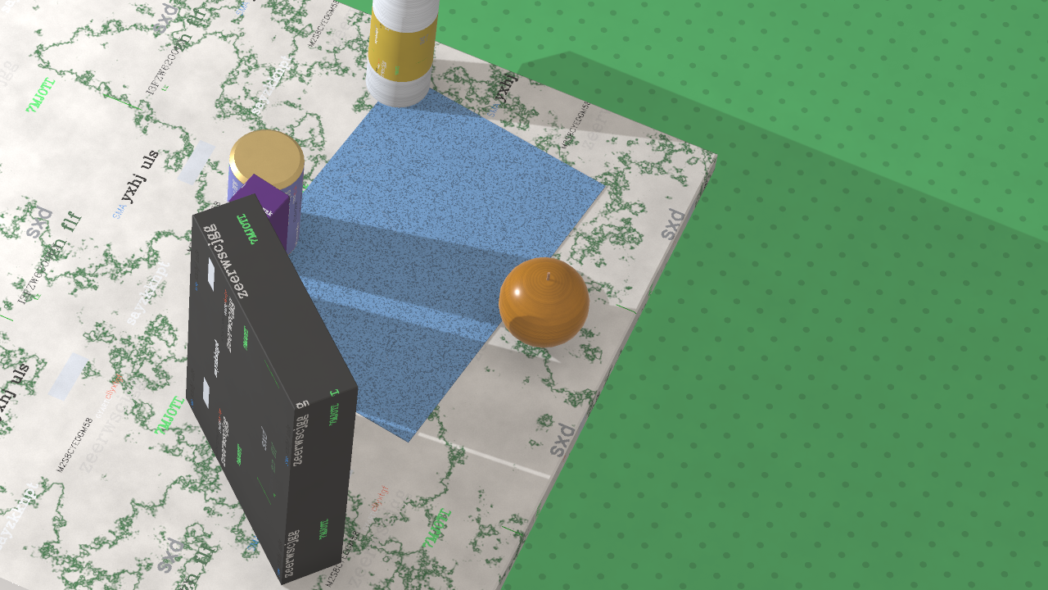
<question>dist the box at (269,388) to the point at (520,343)? Answer in a sentence.</question>
<answer>In the real scene, the box at (269,388) and the point at (520,343) are separated by 40 centimetres, point to point.</answer>
<question>nearer the camera? the box at (269,388) or the point at (639,497)
Answer in a sentence.</question>
<answer>The box at (269,388) and the point at (639,497) differ in depth, and the closer of them is the box at (269,388).</answer>
<question>Which lies at the greater depth: the point at (731,449) or the point at (283,140)? Answer in a sentence.</question>
<answer>From the camera's viewpoint, the farther of the point at (731,449) and the point at (283,140) is the point at (731,449).</answer>
<question>What's the as-the-crow-flies distance from the point at (191,410) to the point at (881,407)? Answer in a sentence.</question>
<answer>The segment joining the point at (191,410) and the point at (881,407) has a length of 133 centimetres.</answer>
